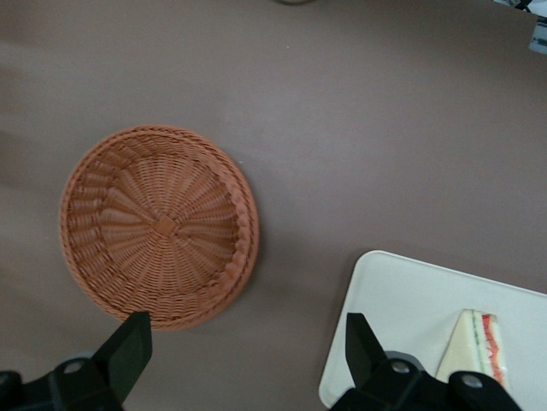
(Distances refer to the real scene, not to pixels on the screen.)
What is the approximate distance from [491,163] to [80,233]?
0.618 meters

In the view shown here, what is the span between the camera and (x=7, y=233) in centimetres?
54.4

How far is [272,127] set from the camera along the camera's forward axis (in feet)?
1.635

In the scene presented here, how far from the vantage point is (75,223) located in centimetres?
49.0

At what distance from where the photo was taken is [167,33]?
499mm

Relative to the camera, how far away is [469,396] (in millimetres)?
89

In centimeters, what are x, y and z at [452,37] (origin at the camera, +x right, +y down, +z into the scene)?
(25.2, -24.6, 47.0)

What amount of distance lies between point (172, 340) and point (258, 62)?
45.7 centimetres

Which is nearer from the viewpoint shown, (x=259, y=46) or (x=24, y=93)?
(x=259, y=46)

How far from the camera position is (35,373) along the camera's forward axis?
1.841ft

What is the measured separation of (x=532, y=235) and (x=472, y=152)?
152mm

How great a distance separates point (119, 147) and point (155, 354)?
335mm

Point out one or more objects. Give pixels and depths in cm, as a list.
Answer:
- reddish-brown woven basket (158, 226): 51.0 cm
- cream tray (402, 317): 50.6 cm
- sandwich (479, 342): 46.8 cm

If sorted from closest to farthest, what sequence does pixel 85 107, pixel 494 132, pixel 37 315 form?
pixel 494 132 < pixel 85 107 < pixel 37 315

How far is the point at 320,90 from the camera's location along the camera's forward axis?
0.489 m

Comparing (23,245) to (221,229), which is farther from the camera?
(23,245)

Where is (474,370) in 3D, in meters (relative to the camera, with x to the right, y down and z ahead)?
(0.269, 0.217, 0.446)

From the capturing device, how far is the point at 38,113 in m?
0.523
